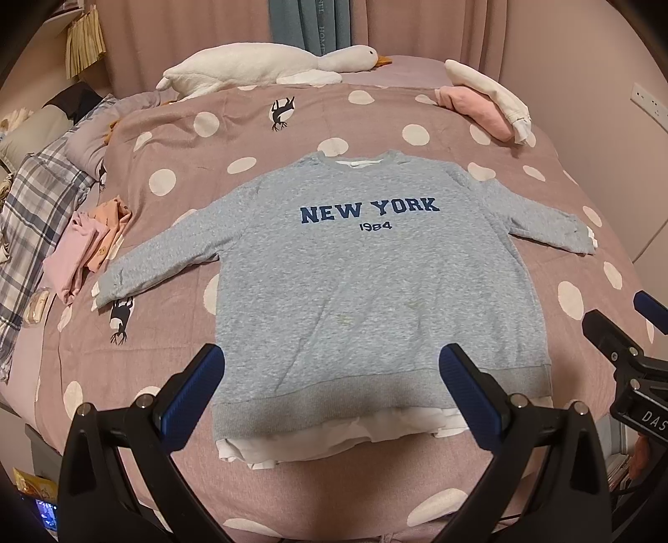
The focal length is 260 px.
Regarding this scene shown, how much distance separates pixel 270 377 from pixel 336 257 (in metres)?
0.170

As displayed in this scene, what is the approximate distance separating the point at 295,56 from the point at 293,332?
2.694ft

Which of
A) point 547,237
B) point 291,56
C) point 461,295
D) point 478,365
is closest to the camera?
point 478,365

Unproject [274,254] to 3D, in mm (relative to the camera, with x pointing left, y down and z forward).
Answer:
(80, -24, 335)

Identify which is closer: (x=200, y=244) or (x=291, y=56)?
(x=200, y=244)

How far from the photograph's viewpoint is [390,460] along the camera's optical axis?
0.623 ft

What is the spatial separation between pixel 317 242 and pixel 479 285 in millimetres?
225

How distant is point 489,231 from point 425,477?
34.8 cm

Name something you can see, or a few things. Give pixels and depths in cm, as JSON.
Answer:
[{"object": "spotty bed", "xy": [292, 125], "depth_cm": 52.9}, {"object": "grey sweatshirt", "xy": [376, 284], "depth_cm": 30.3}]

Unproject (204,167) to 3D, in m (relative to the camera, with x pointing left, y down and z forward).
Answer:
(0.297, -0.241, 0.497)

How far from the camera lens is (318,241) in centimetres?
35.1

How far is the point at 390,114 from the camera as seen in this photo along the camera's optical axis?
0.528 meters

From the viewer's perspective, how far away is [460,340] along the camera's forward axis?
250mm

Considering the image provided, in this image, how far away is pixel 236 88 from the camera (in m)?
0.519

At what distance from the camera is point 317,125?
52.5 centimetres

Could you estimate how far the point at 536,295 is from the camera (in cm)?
27.2

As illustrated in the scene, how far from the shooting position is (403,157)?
0.467 meters

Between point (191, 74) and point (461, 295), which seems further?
point (191, 74)
